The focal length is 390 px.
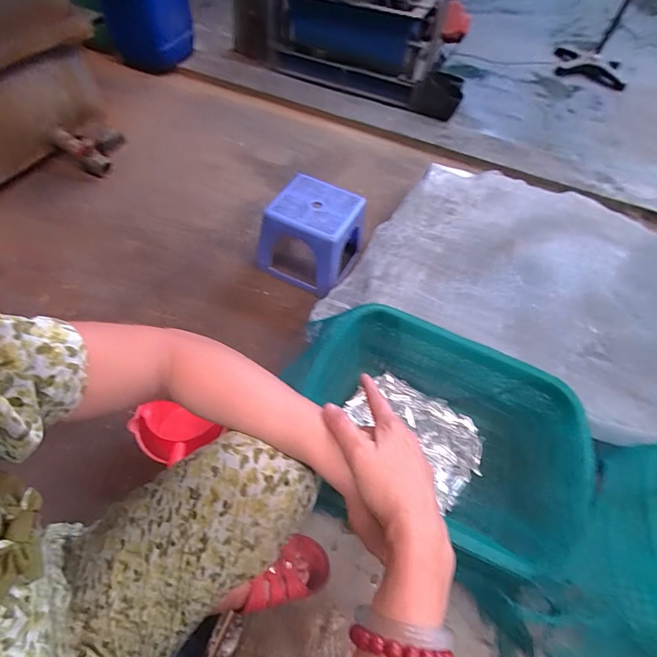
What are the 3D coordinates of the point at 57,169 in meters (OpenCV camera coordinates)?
(-0.918, -0.540, 1.307)

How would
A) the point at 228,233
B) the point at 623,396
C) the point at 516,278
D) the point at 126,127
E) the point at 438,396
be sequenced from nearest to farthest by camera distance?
1. the point at 438,396
2. the point at 623,396
3. the point at 516,278
4. the point at 228,233
5. the point at 126,127

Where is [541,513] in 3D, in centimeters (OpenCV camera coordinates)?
(34.0, 29.4, 61.5)

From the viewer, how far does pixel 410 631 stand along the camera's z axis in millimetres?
226

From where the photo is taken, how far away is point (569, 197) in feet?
4.416

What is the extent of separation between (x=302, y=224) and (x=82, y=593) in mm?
832

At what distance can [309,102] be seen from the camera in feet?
6.180

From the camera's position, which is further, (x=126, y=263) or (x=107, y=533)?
(x=126, y=263)

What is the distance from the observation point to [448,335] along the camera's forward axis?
0.728 meters

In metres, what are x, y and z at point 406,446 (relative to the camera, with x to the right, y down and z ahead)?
(0.062, 0.094, 0.305)

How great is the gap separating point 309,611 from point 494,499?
36.5 centimetres

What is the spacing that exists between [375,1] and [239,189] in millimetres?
1097

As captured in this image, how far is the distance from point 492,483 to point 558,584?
221mm

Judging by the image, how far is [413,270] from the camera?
3.325 ft

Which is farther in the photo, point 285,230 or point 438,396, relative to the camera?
point 285,230

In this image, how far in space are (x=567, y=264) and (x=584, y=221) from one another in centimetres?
30.3

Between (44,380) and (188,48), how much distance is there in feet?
6.488

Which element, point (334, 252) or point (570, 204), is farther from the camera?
point (570, 204)

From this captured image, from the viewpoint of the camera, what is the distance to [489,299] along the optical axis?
1004 millimetres

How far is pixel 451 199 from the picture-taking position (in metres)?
1.193

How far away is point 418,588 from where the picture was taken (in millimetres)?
241

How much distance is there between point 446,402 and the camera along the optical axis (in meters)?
0.809

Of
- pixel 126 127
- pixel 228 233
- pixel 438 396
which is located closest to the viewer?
pixel 438 396
